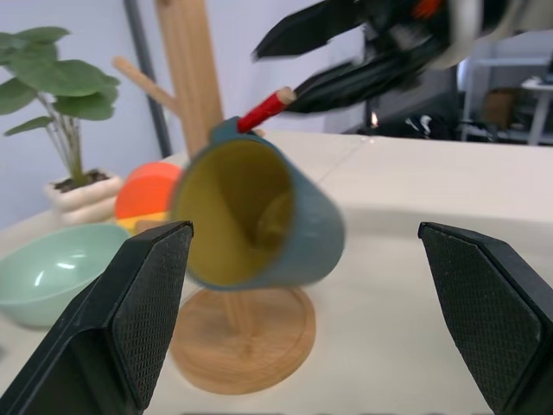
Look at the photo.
Q1. What distance separates point [199, 36] from the camera?
A1. 199 mm

Q2. Next, the distance between point [337, 15] and point [197, 373].
A2. 273 mm

Q3. Okay, point [293, 186] versus point [259, 380]: which one's closer to the camera?
A3. Point [293, 186]

Q4. I need to know which of point [337, 15] and point [197, 373] is farther from the camera.
A4. Point [197, 373]

Q5. I need the actual distance from point [259, 380] to point [293, 186], not the on-screen one.
A5. 162 mm

Q6. How far off is point [199, 36] from point [303, 339]?
A6. 233 mm

